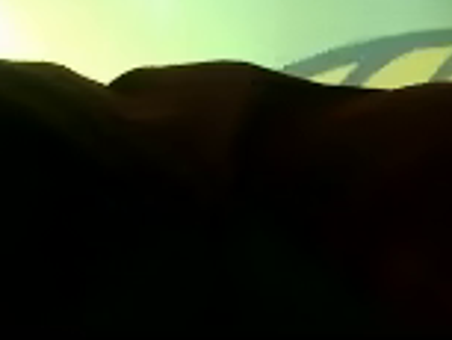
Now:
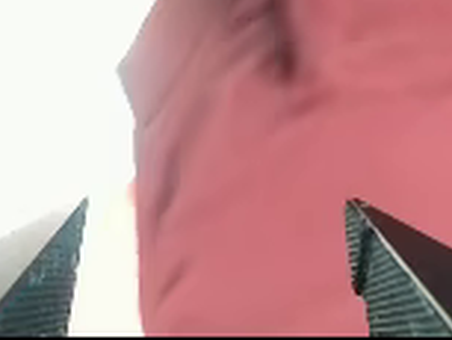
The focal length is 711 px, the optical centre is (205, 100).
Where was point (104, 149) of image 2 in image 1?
out of view
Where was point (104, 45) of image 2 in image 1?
out of view
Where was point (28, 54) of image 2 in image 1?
out of view
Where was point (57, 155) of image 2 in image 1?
out of view
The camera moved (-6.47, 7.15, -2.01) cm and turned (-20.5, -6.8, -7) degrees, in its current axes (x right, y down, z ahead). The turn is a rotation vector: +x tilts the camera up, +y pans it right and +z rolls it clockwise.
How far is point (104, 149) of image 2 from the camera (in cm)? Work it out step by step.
Match in image 1: out of view, so can't triangulate
Estimated depth ~ 29.8 cm
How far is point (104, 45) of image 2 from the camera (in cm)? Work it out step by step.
Match in image 1: out of view, so can't triangulate
Estimated depth ~ 28.0 cm
